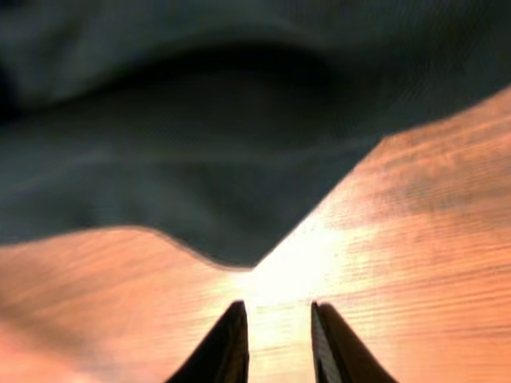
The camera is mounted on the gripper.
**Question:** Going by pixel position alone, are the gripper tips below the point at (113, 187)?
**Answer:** Yes

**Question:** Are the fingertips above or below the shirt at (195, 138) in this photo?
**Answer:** Below

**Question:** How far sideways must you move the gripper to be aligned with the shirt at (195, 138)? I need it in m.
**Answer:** Left by 0.032 m

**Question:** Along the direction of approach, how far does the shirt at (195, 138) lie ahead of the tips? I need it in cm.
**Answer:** 4.2 cm

